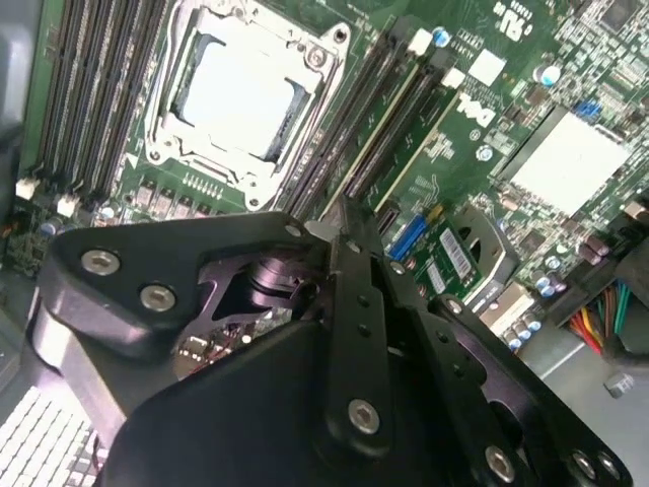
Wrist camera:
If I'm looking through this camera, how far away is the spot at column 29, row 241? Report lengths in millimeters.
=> Estimated at 236 millimeters.
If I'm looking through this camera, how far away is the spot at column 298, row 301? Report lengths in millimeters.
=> Estimated at 118 millimeters.
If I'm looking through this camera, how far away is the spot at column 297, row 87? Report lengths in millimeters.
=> Estimated at 185 millimeters.
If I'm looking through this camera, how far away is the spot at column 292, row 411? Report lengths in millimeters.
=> Estimated at 68 millimeters.
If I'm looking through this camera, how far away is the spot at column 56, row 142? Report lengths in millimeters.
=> Estimated at 202 millimeters.
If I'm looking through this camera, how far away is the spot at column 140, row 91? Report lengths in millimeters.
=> Estimated at 190 millimeters.
